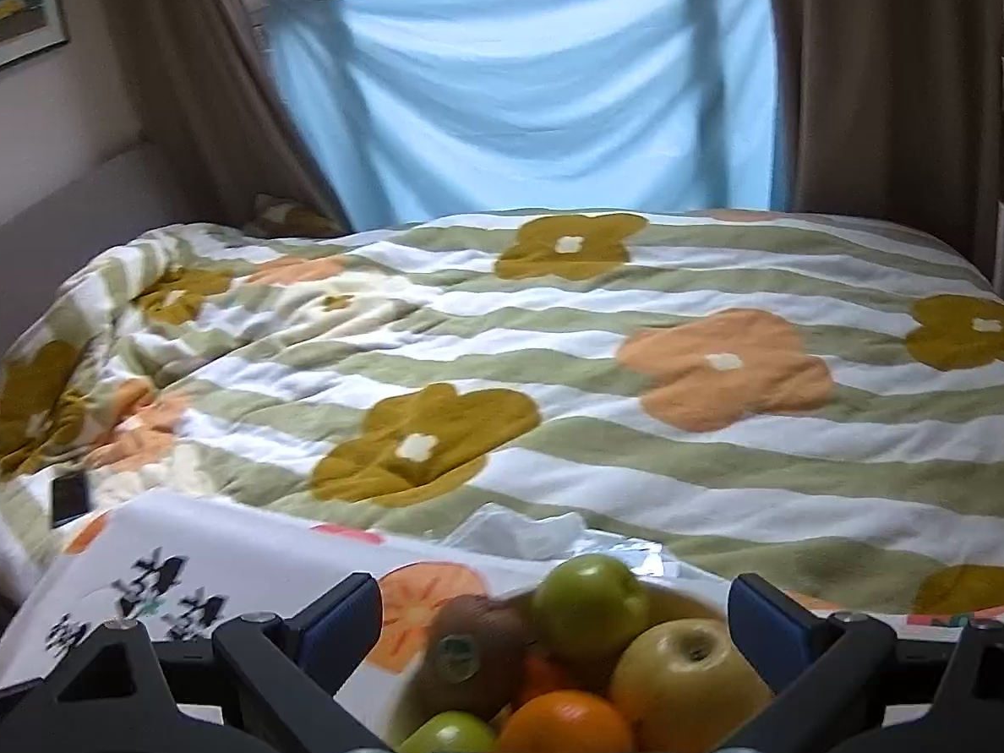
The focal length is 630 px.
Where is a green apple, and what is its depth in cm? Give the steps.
Location: (593, 608)
Edges: (536, 628), (642, 585)
Apparent span = sqrt((642 - 536)^2 + (628 - 585)^2) = 114 px
True span: about 5.4 cm
Depth = focal length * true span / apparent span = 630 * 5.4 / 114 = 29.8 cm
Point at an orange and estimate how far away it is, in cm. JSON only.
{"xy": [568, 722], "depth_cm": 23.1}
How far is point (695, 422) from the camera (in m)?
0.742
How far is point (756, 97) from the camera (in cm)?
127.5
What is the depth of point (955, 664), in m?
0.072
